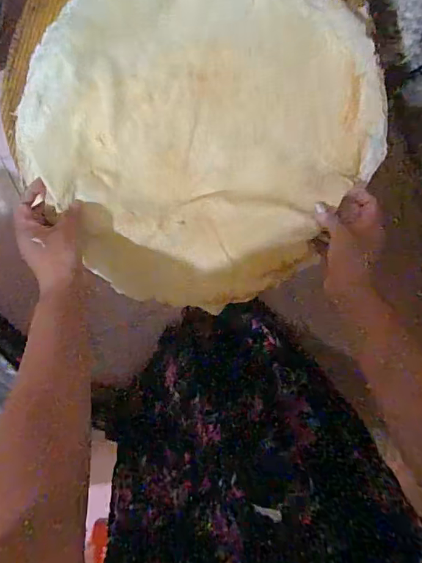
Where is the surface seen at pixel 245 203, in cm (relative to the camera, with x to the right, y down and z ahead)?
(4.2, -10.4, 57.4)

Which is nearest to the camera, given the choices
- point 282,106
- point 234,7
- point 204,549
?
point 234,7

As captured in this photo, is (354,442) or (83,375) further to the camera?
(354,442)

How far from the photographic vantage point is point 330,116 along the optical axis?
55.4cm

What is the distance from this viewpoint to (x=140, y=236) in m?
0.556

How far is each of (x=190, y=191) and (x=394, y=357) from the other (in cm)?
31.1

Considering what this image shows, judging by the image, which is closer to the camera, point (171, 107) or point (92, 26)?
point (92, 26)

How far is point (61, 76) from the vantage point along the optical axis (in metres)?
0.484

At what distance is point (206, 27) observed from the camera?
0.496m

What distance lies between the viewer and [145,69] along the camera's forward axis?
1.671 feet

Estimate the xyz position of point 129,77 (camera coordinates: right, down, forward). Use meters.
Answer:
(-0.101, -0.252, 0.511)

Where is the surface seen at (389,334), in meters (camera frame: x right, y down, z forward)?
(0.209, 0.056, 0.587)

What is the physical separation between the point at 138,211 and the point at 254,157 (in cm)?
16.5

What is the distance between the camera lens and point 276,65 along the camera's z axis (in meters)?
0.530

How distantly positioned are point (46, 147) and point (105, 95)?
9.8 cm

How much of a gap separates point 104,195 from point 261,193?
199 millimetres

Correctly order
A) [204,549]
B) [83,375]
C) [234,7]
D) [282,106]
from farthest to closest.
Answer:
1. [204,549]
2. [282,106]
3. [234,7]
4. [83,375]

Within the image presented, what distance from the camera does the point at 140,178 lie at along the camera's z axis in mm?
553

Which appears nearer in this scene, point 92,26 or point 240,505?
point 92,26

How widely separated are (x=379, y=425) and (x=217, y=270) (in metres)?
0.257

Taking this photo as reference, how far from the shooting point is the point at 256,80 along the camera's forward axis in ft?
1.761

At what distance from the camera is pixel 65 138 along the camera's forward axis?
0.514 metres

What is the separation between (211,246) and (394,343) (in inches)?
9.64
